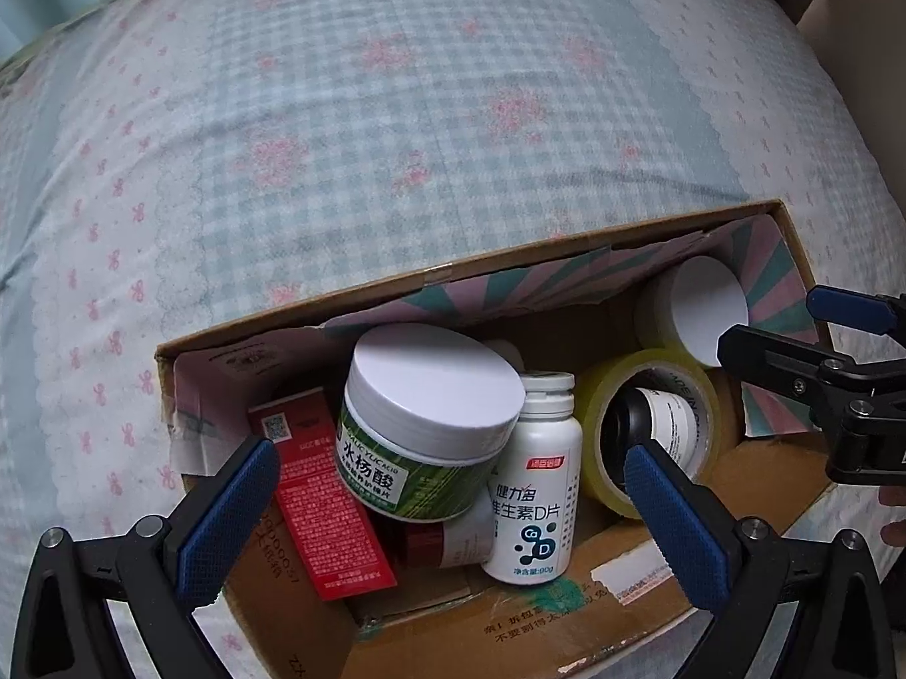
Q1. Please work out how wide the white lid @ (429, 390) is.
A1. About 0.061 metres

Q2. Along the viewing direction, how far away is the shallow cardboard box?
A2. About 0.144 metres

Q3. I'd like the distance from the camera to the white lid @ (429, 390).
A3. About 0.139 metres

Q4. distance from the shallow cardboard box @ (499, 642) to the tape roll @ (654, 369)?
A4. About 0.163 metres

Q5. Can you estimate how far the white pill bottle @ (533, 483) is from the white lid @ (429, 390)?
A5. About 0.071 metres

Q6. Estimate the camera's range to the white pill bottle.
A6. About 0.169 metres

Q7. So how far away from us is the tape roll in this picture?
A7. About 0.207 metres

